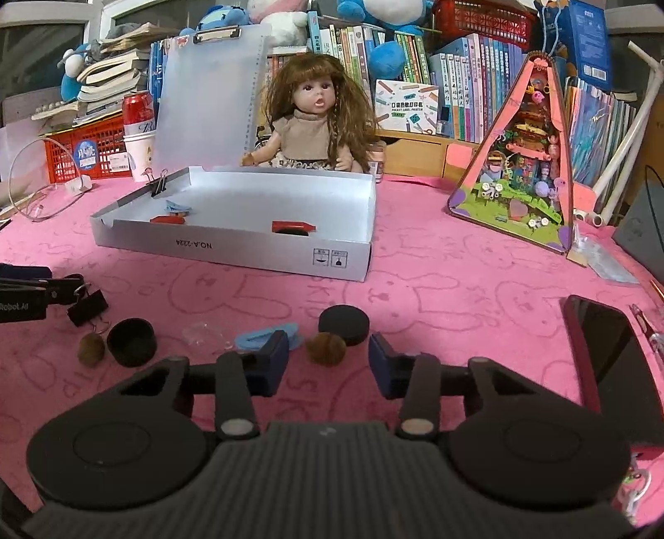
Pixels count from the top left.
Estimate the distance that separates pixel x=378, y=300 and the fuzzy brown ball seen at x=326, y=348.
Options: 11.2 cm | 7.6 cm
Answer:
7.6 cm
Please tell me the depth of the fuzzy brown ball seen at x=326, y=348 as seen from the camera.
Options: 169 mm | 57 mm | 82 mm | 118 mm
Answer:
169 mm
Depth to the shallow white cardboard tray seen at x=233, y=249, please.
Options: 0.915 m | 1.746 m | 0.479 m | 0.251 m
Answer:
0.251 m
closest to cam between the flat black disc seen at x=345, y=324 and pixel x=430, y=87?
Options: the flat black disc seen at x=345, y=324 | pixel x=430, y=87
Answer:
the flat black disc seen at x=345, y=324
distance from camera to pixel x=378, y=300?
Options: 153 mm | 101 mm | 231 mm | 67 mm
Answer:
231 mm
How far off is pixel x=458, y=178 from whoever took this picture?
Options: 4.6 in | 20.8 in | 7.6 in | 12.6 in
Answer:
20.8 in
